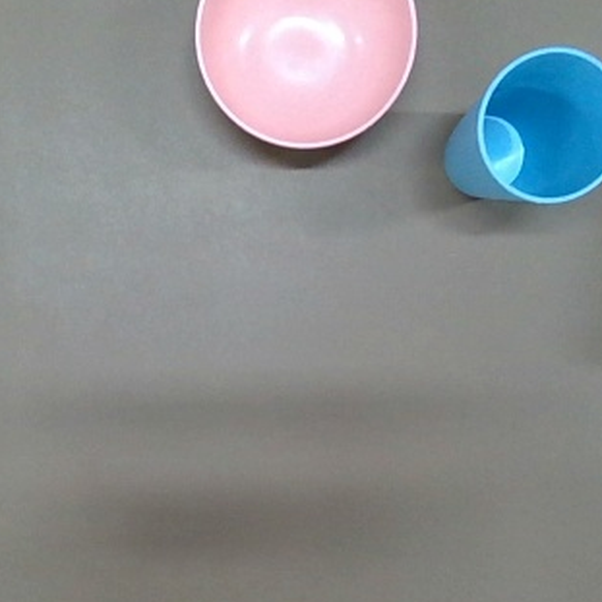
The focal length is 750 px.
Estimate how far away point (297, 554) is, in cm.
55.4
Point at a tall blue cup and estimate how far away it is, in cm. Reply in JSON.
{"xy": [542, 138], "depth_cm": 48.4}
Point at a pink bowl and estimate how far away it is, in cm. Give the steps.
Location: (306, 12)
Endpoints: (196, 32), (415, 32)
Size in the image = 415 - 196 = 219 px
Real size ≈ 13.4 cm
Distance = focal length · real size / size in the image = 750 · 13.4 / 219 = 45.9 cm
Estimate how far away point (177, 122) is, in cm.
51.2
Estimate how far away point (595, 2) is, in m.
0.50
